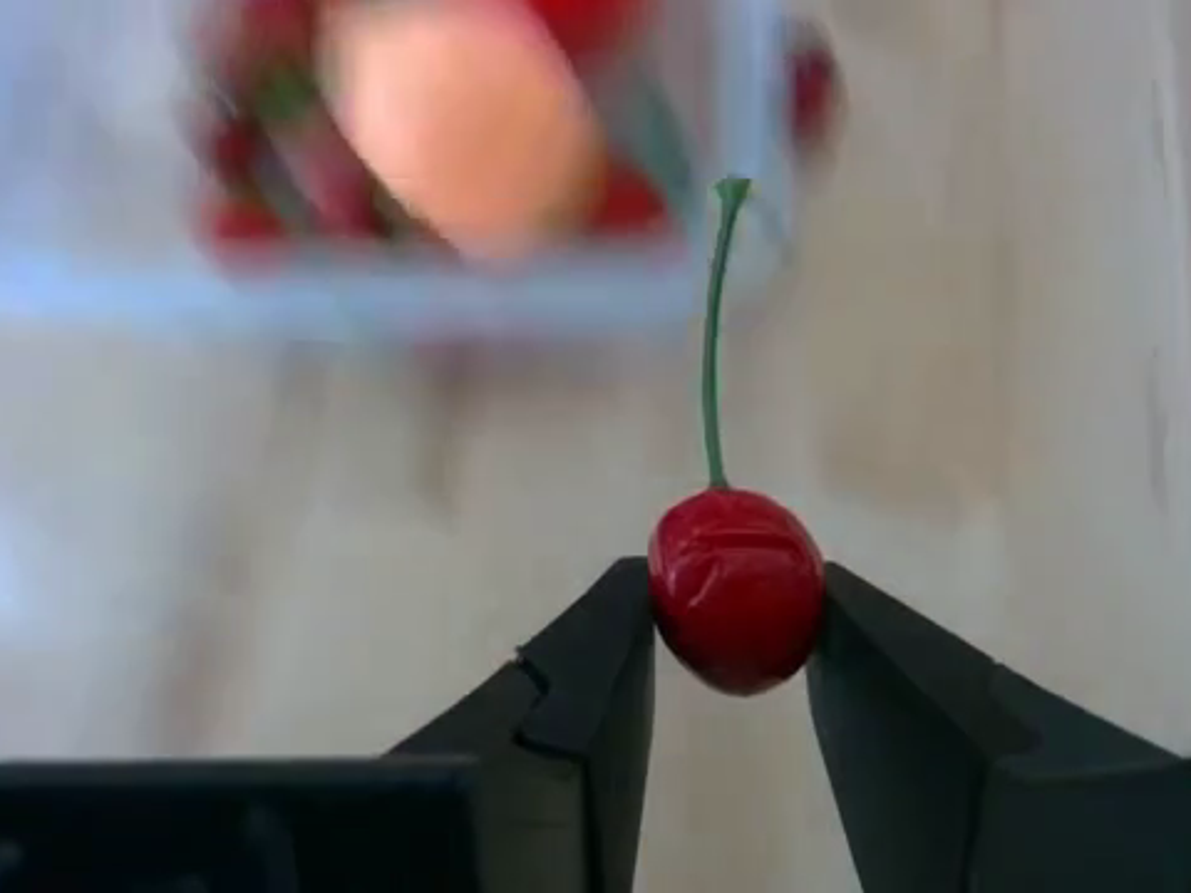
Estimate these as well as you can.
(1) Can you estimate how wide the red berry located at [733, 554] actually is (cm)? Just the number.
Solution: 2.0
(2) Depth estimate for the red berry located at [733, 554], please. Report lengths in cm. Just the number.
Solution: 9.2
